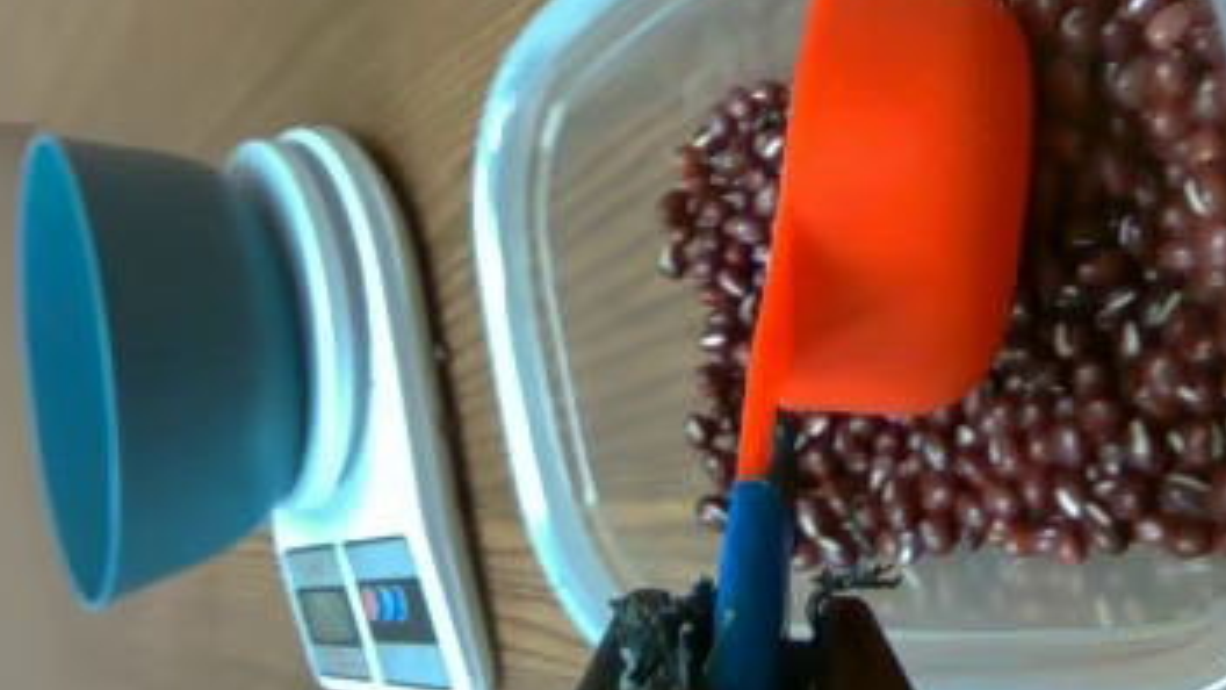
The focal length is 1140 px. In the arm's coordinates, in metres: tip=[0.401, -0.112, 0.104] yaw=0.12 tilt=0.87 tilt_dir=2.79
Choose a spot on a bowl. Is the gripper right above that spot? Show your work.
Bowl: at (1137, 646)
Spot straight below the gripper: (1188, 490)
Gap right in the picture ≈ 0.008 m (measured in the arm's xy plane; from this camera angle, the point appears left of the landing spot)
Gap up in the picture ≈ -0.011 m
Picture right, in the arm's axes = (cos(yaw), sin(yaw)) = (cos(0.12), sin(0.12)) = (0.993, 0.120)
Picture up, in the arm's axes = (-sin(yaw), cos(yaw)) = (-0.120, 0.993)
Move = gap right × picture right + gap up × picture up = 0.008 × (0.993, 0.120) + (-0.011) × (-0.120, 0.993) = (0.009, -0.010) m
Goal = tip + move = (0.401, -0.112) + (0.009, -0.010) = (0.410, -0.122) m
Length of the move = √(0.009² + (-0.010)²) = 0.013 m
Lined up (within 0.02 m)? 0.013 < 0.02, so yes
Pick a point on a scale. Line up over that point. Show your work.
Scale: at (370, 541)
Spot straight below the gripper: (1188, 490)
Gap right in the picture ≈ -0.326 m
Gap up in the picture ≈ -0.098 m
Picture right, in the arm's axes = (cos(yaw), sin(yaw)) = (cos(0.12), sin(0.12)) = (0.993, 0.120)
Picture up, in the arm's axes = (-sin(yaw), cos(yaw)) = (-0.120, 0.993)
Move = gap right × picture right + gap up × picture up = -0.326 × (0.993, 0.120) + (-0.098) × (-0.120, 0.993) = (-0.312, -0.136) m
Goal = tip + move = (0.401, -0.112) + (-0.312, -0.136) = (0.089, -0.248) m
Length of the move = √((-0.312)² + (-0.136)²) = 0.340 m
Lined up before moving (within 0.02 m)? 0.340 ≥ 0.02, so no
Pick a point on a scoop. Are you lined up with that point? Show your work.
Scoop: at (907, 158)
Spot straight below the gripper: (1188, 490)
Gap right in the picture ≈ -0.023 m
Gap up in the picture ≈ 0.041 m
Picture right, in the arm's axes = (cos(yaw), sin(yaw)) = (cos(0.12), sin(0.12)) = (0.993, 0.120)
Picture up, in the arm's axes = (-sin(yaw), cos(yaw)) = (-0.120, 0.993)
Move = gap right × picture right + gap up × picture up = -0.023 × (0.993, 0.120) + 0.041 × (-0.120, 0.993) = (-0.028, 0.038) m
Goal = tip + move = (0.401, -0.112) + (-0.028, 0.038) = (0.373, -0.074) m
Length of the move = √((-0.028)² + 0.038²) = 0.047 m
Lined up (within 0.02 m)? 0.047 ≥ 0.02, so no
